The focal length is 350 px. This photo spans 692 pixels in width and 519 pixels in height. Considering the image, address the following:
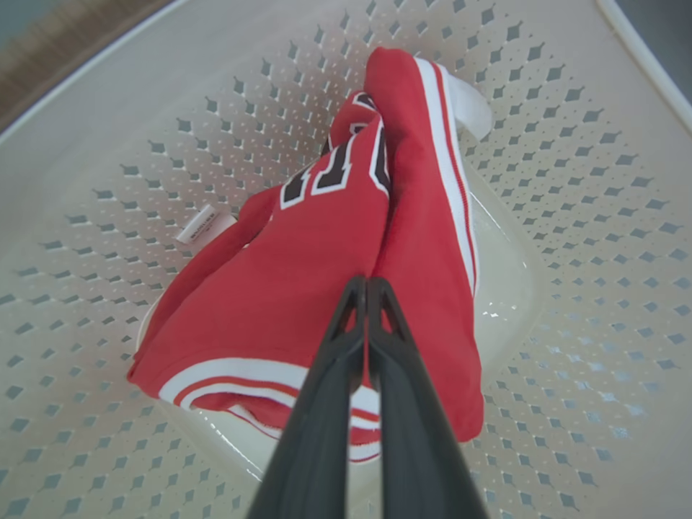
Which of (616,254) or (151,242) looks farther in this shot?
(151,242)

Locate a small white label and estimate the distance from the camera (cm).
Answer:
(206, 223), 22.2 cm

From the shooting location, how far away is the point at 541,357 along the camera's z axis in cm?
18.5

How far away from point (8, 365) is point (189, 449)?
102 mm

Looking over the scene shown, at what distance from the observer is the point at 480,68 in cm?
17.0

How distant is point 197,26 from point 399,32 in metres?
0.099

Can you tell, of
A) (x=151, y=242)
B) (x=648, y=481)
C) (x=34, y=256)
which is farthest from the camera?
(x=151, y=242)

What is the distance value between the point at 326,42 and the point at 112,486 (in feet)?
0.755

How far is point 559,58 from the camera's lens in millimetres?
143

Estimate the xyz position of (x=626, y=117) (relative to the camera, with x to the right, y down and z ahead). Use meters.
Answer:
(0.119, -0.060, 0.138)

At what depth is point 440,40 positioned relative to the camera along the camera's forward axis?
0.554 feet

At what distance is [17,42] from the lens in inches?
3.51

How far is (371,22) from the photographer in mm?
166

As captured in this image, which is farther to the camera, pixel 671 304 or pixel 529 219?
pixel 529 219

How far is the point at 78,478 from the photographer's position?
0.145m

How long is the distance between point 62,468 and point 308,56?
0.699ft

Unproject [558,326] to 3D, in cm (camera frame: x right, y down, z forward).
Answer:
(12.2, 3.8, 18.9)

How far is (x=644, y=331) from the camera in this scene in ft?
0.480
